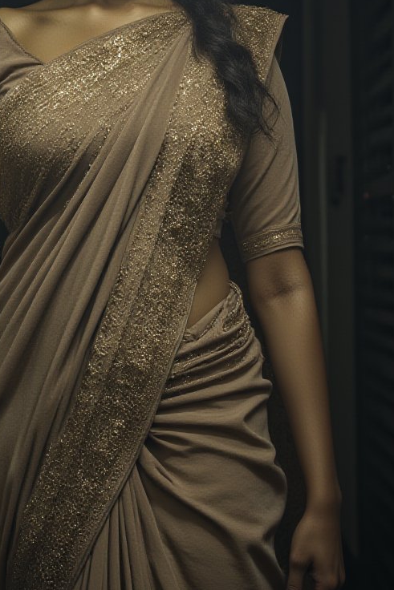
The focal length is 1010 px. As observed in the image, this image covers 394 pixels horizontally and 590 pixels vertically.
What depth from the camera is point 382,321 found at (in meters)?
1.55

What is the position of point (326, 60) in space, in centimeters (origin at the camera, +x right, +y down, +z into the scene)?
(20, -37, 158)

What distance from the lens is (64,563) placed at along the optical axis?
1.29 meters

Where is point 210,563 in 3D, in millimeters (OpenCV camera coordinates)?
(17, 344, 1317)

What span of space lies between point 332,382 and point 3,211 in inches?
22.1

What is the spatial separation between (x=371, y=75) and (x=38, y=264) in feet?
1.99

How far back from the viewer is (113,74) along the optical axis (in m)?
1.33

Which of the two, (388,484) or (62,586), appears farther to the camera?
(388,484)

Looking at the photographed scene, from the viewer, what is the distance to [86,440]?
130 centimetres

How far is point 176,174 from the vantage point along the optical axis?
132 cm

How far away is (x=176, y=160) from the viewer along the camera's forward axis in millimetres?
1320

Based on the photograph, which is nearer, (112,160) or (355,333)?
(112,160)

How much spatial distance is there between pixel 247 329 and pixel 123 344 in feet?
0.58

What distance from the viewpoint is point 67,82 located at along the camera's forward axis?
1324 millimetres

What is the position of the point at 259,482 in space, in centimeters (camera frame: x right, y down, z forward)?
(8, 25, 136)

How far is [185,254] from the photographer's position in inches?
52.4

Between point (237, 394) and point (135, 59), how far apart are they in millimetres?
466

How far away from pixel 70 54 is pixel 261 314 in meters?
0.44

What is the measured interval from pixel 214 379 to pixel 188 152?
299 mm

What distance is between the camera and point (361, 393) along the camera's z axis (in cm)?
158
